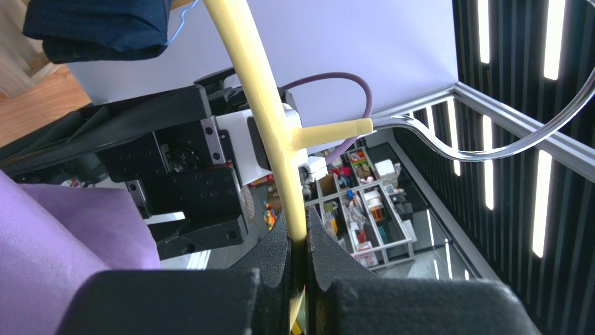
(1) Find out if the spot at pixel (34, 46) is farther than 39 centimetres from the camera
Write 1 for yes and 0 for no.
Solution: 1
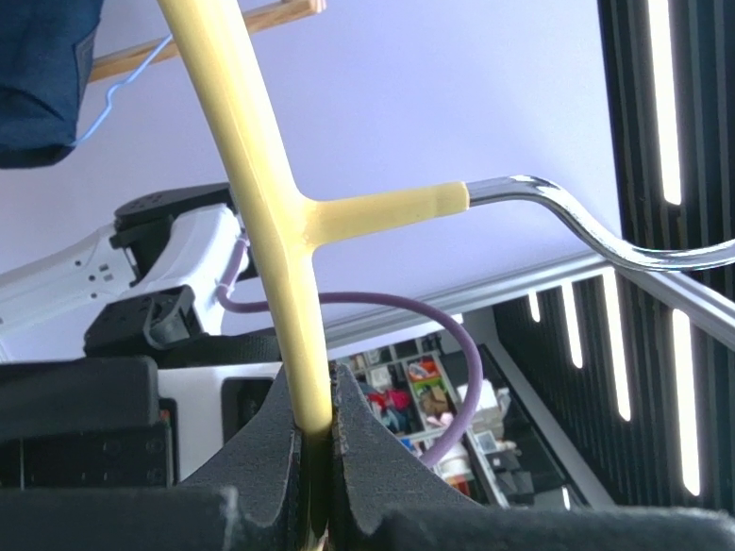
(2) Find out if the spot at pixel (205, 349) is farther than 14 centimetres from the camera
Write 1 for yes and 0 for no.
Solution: 1
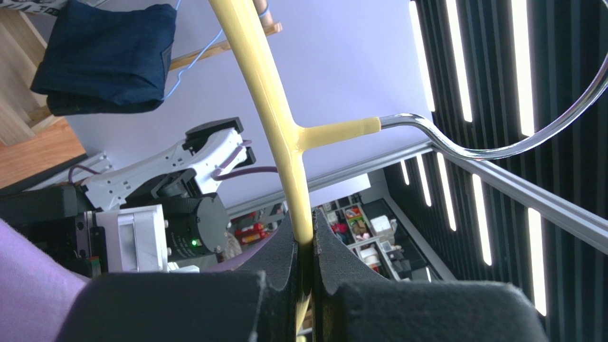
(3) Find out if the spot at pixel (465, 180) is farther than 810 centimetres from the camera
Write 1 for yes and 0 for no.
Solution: 0
